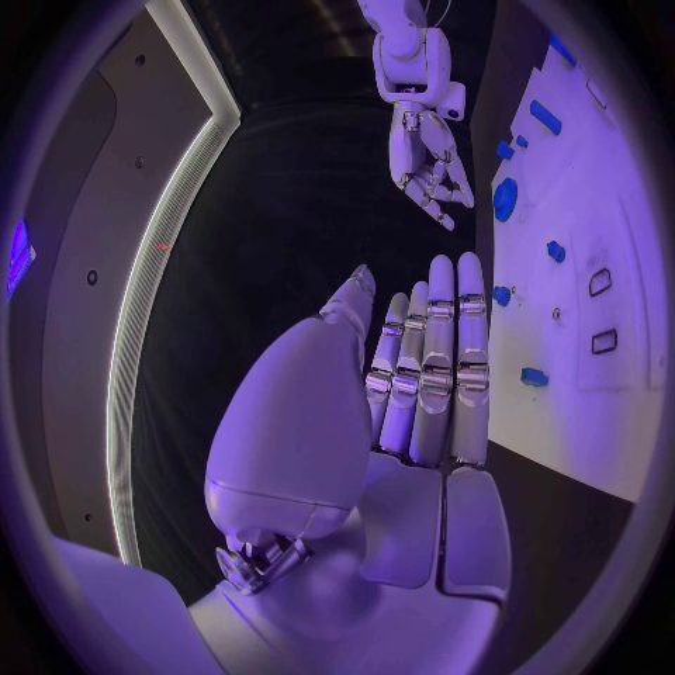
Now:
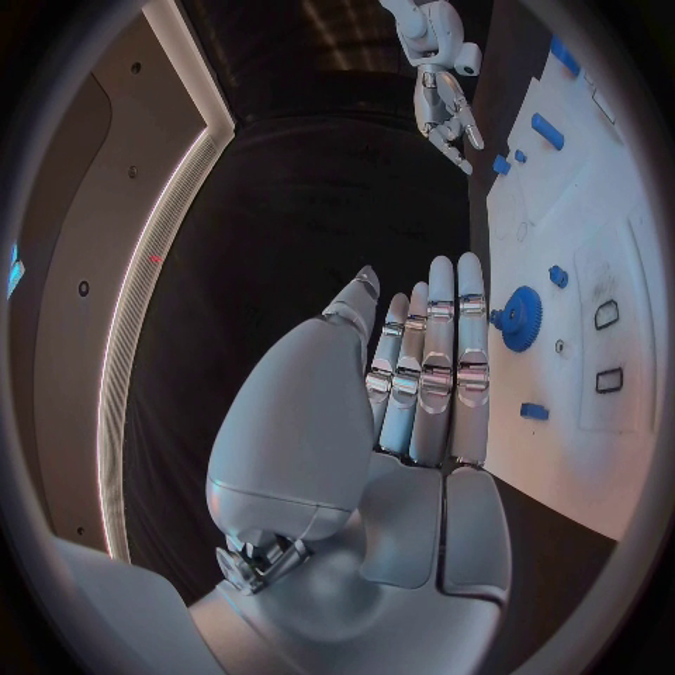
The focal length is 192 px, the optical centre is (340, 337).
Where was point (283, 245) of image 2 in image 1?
[291, 229]
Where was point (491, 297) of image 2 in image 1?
[494, 275]
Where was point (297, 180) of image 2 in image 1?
[304, 166]
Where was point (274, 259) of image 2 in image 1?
[283, 243]
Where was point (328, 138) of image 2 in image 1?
[334, 124]
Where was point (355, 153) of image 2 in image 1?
[361, 139]
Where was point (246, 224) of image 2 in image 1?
[254, 210]
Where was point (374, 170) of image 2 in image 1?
[381, 156]
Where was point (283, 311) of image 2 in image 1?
[292, 293]
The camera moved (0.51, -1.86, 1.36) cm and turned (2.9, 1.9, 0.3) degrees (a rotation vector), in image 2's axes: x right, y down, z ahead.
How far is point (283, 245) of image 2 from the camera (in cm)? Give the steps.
Same point in image 1: (291, 229)
Lens distortion: too large to triangulate
Depth ≈ 74.9 cm
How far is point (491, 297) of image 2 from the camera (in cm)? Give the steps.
Same point in image 1: (494, 275)
Lens distortion: too large to triangulate
Depth ≈ 23.5 cm
